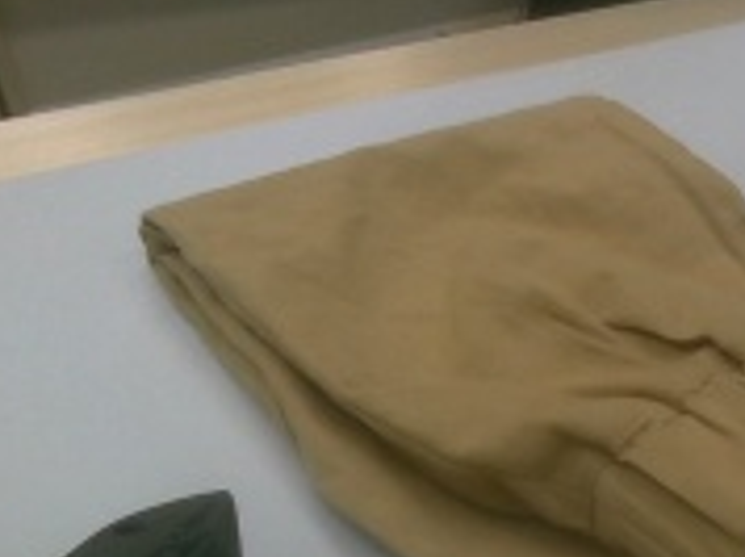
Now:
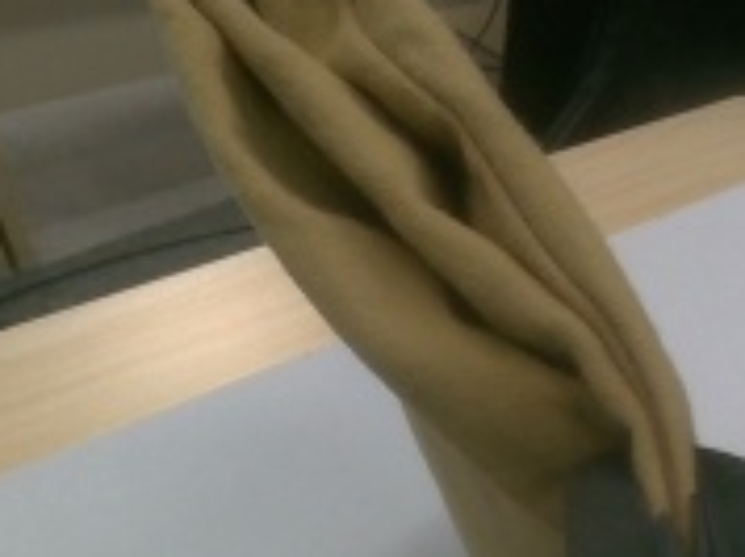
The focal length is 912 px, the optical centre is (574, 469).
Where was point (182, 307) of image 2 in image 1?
[182, 105]
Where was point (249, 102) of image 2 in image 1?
moved
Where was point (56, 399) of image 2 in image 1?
[60, 160]
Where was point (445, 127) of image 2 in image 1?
moved
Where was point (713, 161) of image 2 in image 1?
[696, 23]
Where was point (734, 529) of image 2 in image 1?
on the gripper
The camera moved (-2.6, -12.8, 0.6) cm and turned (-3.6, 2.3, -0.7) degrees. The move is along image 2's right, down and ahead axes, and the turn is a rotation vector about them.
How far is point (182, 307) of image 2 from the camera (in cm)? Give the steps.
Match in image 1: (182, 105)
Lens distortion: small
Without the rotation = (182, 105) rotated by (3.6, -2.3, 0.7) degrees = (131, 24)
Disparity in y = 24 - 307 = -283 px
Pixels from centre = 24 - 469 = -445 px
Depth = (focal length * move down - pixels from centre * move ahead) / disparity = (912 * (-12.8) - (-445) * 0.6) / (-283) = (-11673.6 - (-267)) / (-283) = -11406.6 / (-283) = 40.3 cm
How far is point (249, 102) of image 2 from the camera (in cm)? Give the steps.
Match in image 1: it moved, so can't triangulate
Depth ≈ 10.8 cm
